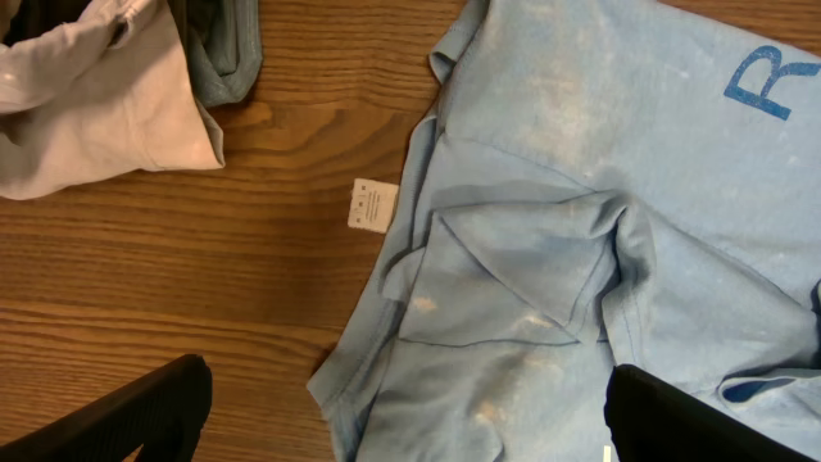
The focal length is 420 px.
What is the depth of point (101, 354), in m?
0.247
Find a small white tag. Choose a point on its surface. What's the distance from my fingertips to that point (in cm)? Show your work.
Where the fingertips would meet: pixel (408, 380), depth: about 9.5 cm
Small white tag: pixel (368, 217), depth: about 22.6 cm
Ahead = object depth - fingertip depth = 22.6 - 9.5 = 13.1 cm
Right of the fingertips: about -2.3 cm
Down from the fingertips: about -4.2 cm
Distance = sqrt(ahead^2 + right^2 + down^2) = sqrt(13.1^2 + (-2.3)^2 + (-4.2)^2) = 13.9 cm
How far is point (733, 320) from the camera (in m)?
0.206
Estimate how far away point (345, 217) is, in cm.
22.7
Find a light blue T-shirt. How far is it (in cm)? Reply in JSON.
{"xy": [603, 241], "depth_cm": 20.2}
